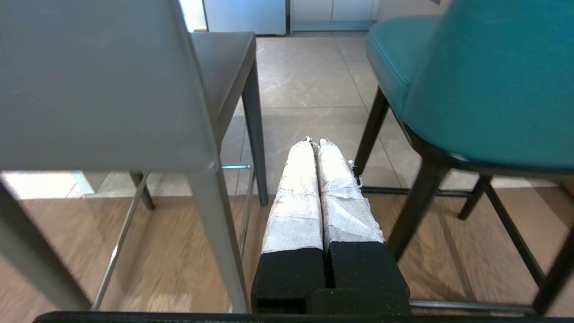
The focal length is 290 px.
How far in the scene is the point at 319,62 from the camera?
1878 mm

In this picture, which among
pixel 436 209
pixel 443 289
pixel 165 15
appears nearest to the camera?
pixel 165 15

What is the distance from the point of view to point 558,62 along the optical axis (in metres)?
0.25

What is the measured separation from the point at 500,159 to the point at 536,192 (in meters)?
0.95

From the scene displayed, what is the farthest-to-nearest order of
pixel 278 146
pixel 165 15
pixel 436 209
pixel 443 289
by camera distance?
pixel 278 146
pixel 436 209
pixel 443 289
pixel 165 15

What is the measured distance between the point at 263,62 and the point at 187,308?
1573 millimetres

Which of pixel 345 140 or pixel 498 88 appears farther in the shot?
pixel 345 140

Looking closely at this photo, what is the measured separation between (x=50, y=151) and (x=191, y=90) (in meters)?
0.19

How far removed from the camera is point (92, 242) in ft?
2.88

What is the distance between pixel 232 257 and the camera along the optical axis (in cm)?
46.7

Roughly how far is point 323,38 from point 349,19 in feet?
0.91

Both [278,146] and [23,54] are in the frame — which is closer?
[23,54]

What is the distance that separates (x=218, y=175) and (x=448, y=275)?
0.75m

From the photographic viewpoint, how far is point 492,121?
301mm

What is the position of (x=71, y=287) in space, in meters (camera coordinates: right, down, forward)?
(-0.419, 0.234, 0.553)

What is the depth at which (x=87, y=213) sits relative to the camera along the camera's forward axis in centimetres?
96.2

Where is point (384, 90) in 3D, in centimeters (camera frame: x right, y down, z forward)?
(14.8, -11.6, 45.2)

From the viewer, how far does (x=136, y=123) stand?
0.30m

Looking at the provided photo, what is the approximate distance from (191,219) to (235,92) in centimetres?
62.1

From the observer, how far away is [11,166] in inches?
13.16

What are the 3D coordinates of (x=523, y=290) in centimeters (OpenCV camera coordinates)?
(62.6, 33.3, 77.5)

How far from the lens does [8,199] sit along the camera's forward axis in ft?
1.39

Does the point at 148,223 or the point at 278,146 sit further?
the point at 278,146
